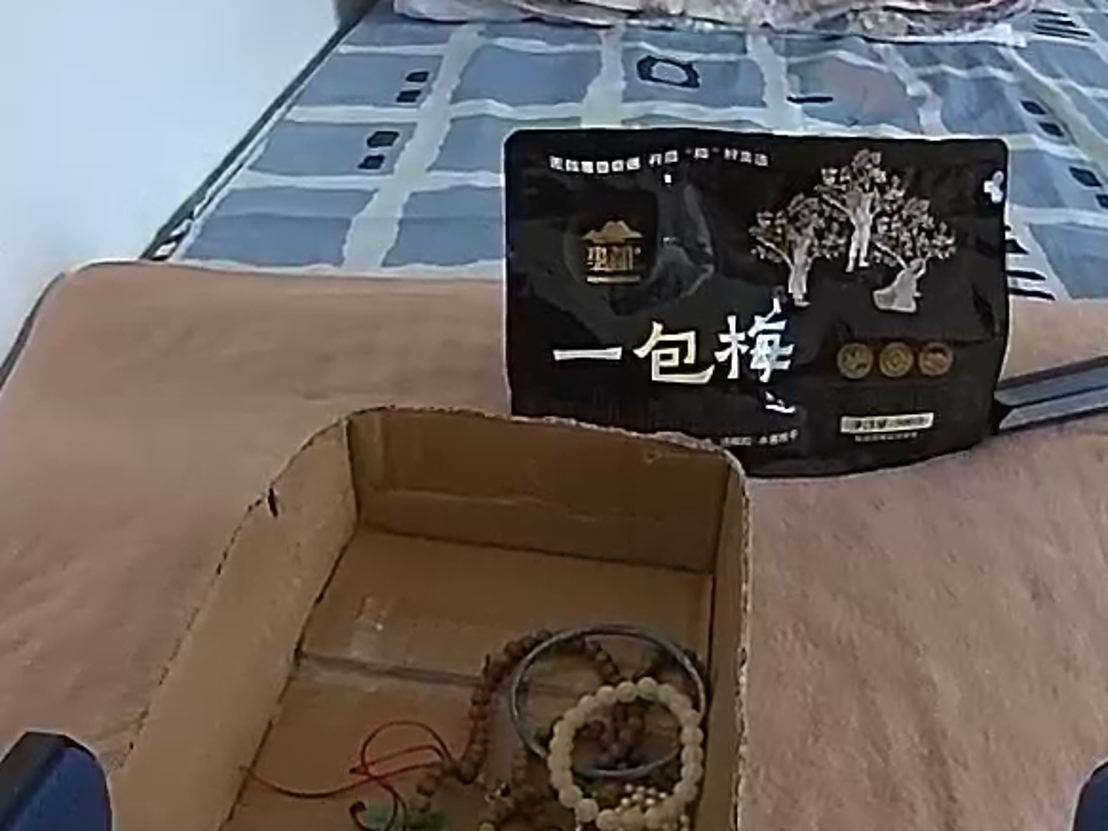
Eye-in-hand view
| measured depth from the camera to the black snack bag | 53 centimeters |
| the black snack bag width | 15 centimeters |
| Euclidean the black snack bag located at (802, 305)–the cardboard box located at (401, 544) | 21 centimeters |
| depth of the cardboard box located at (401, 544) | 48 centimeters |
